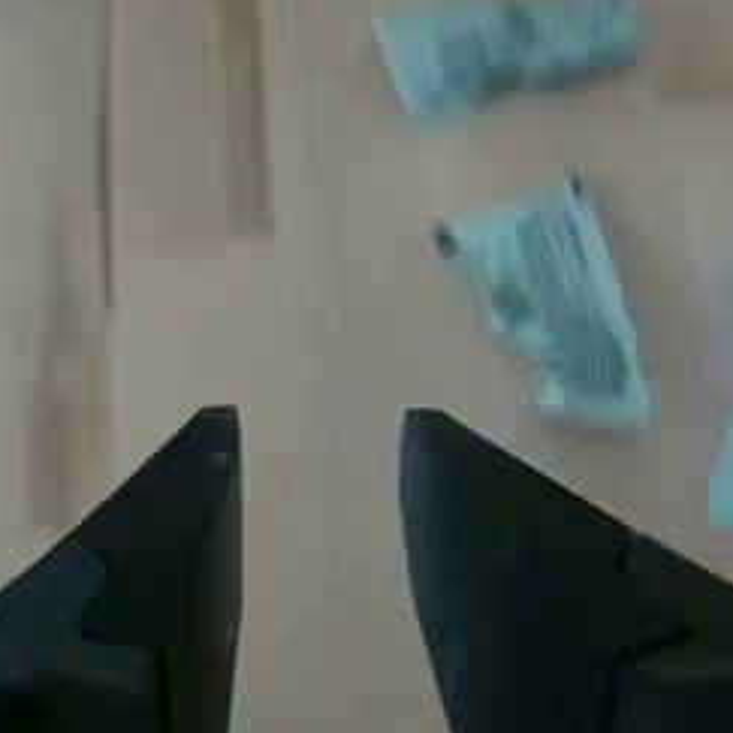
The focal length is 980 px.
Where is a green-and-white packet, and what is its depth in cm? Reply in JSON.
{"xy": [523, 251], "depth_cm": 20.4}
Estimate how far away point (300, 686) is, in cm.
20.2
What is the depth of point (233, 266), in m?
0.234
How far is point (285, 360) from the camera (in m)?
0.222
